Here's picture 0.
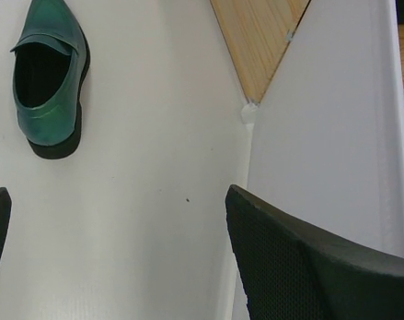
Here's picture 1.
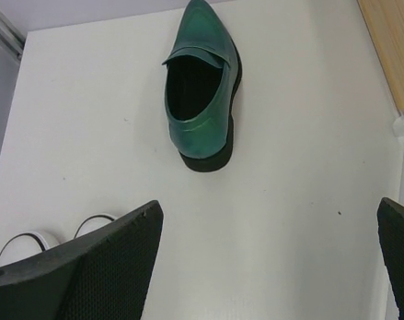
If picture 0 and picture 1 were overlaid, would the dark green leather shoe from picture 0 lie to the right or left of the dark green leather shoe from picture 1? Left.
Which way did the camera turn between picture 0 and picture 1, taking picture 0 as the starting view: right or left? Left.
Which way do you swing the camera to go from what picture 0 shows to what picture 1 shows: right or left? Left.
